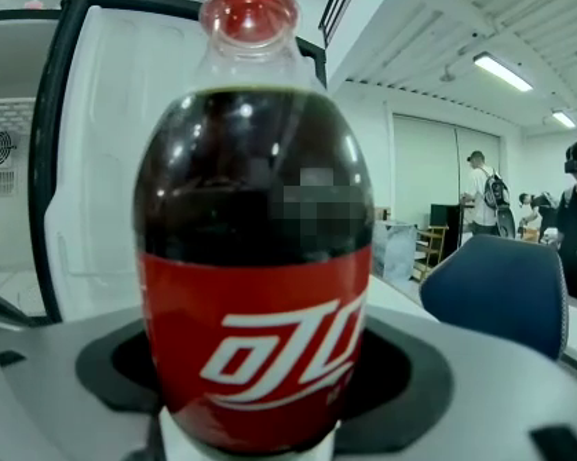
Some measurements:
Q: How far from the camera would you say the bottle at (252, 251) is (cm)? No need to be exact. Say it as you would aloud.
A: five centimetres
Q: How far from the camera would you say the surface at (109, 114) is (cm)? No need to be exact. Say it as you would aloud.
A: fifteen centimetres
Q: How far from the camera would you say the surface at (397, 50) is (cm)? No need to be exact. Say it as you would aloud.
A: one hundred seventy-six centimetres
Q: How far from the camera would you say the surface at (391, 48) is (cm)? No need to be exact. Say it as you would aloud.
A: one hundred seventy-four centimetres
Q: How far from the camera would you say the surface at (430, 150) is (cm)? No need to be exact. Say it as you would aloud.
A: three hundred sixteen centimetres
